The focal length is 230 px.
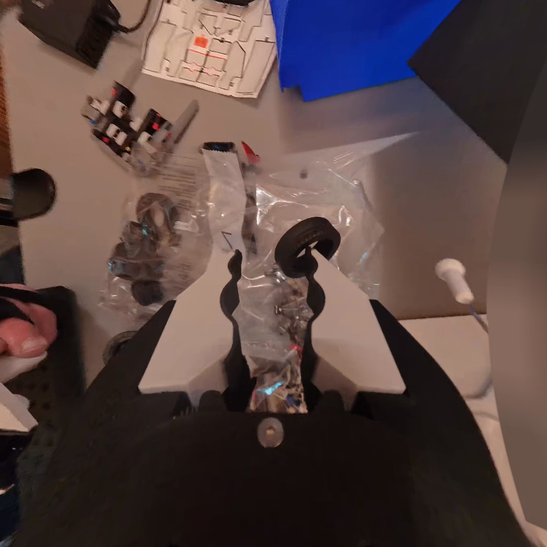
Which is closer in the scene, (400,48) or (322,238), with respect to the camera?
(322,238)

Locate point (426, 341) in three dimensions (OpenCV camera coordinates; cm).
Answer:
(13.9, 6.1, 20.8)

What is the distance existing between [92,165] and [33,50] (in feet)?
0.604

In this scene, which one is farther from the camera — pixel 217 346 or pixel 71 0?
pixel 71 0

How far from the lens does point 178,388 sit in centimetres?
6.2

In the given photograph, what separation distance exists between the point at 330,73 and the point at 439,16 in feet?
0.244

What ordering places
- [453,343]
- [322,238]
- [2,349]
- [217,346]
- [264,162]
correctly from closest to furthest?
[217,346]
[322,238]
[2,349]
[453,343]
[264,162]

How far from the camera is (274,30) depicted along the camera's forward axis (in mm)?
236

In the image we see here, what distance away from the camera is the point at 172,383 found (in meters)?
0.062

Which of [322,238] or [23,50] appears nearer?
[322,238]

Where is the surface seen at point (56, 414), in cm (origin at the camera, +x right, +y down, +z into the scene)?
(-25.3, 16.5, 26.8)

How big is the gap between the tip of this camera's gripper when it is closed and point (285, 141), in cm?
14.8

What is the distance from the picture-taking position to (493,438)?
0.630 ft

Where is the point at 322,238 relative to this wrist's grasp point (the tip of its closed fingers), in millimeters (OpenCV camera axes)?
(29, -6, -14)

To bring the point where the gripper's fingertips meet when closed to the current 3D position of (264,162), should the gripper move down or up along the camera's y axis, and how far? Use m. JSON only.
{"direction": "up", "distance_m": 0.102}

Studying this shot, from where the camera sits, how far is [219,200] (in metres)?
0.197

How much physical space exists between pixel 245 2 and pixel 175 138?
0.154 meters

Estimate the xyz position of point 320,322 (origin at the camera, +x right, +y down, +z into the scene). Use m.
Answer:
(0.017, 0.018, 0.082)

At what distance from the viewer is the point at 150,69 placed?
267 millimetres

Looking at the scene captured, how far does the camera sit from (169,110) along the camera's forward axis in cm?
26.4

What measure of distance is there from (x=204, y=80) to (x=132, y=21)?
0.412ft

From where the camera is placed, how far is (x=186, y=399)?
6.2 cm

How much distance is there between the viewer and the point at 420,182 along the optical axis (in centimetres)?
21.2

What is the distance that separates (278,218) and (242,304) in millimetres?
97

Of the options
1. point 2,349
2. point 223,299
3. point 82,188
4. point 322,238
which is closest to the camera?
point 223,299

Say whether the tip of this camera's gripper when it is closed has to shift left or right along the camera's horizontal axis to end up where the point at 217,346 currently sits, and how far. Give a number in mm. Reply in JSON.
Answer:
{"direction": "left", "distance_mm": 18}

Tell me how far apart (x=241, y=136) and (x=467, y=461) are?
283 mm
